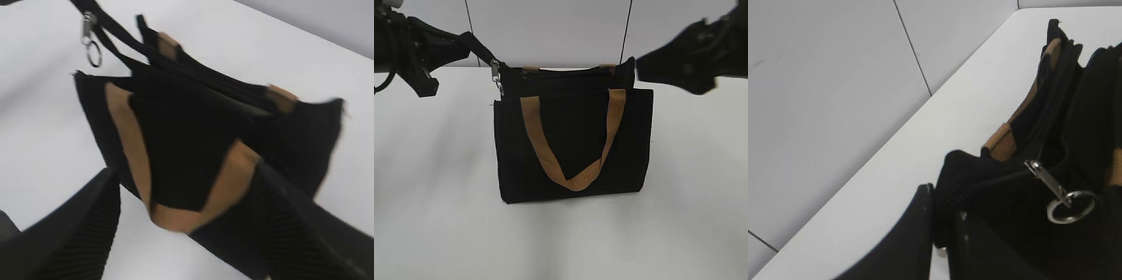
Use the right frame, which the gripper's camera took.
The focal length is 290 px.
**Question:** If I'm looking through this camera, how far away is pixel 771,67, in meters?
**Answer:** 0.385 m.

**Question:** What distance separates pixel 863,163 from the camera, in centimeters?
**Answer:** 54.2 cm.

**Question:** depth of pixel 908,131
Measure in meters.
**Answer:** 0.533 m.

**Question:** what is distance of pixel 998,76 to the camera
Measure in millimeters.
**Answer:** 582 mm.

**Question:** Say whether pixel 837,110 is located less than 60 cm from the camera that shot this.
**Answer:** Yes.

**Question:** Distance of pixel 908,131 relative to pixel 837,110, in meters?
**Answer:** 0.130 m.

